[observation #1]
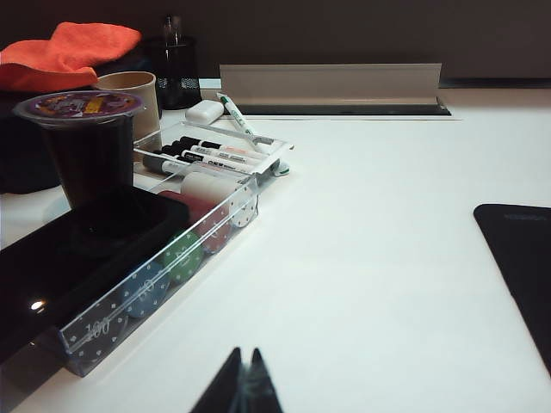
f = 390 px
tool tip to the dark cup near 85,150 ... 26.7 cm
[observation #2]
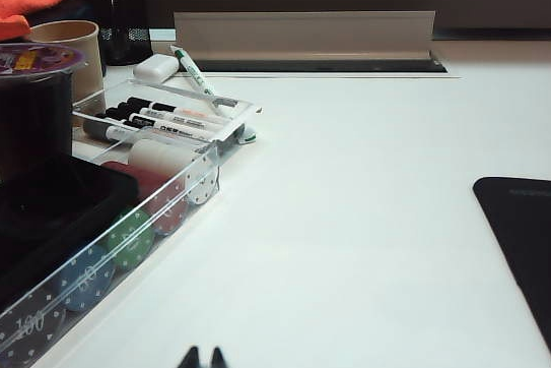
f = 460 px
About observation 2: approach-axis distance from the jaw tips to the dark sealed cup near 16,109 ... 22.2 cm
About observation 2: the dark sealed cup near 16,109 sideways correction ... 14.4 cm left
